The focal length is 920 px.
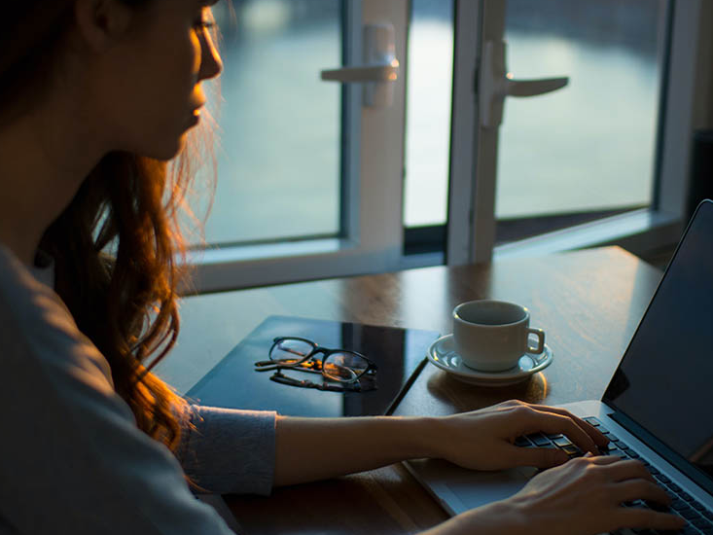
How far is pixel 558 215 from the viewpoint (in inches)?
97.3

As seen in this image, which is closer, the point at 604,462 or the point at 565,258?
the point at 604,462

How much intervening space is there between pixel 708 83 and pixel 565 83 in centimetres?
65

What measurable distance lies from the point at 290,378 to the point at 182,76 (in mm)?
464

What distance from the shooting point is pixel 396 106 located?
2141 millimetres

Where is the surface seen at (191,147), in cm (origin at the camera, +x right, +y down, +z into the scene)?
(-18, -13, 101)

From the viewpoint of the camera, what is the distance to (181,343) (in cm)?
123

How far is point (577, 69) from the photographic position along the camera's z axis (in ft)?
7.76

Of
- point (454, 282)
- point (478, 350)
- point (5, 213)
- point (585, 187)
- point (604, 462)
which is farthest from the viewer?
point (585, 187)

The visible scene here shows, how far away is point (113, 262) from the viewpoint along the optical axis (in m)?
0.97

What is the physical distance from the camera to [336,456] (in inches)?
35.2

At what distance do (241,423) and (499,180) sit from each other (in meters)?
1.54

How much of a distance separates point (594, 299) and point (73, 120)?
0.87 metres

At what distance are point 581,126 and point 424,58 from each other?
0.49 meters

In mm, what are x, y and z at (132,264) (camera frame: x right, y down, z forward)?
(-231, -3, 956)

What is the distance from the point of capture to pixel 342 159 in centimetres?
225

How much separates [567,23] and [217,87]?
1.42 m

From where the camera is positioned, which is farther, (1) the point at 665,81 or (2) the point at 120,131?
(1) the point at 665,81

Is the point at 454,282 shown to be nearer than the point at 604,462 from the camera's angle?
No

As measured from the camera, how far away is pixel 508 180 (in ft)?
7.75

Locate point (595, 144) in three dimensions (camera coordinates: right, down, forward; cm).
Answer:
(65, -33, 249)

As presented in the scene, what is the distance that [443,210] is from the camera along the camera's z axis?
2.44m

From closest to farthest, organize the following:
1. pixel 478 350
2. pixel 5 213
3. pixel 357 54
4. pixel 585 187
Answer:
pixel 5 213 → pixel 478 350 → pixel 357 54 → pixel 585 187
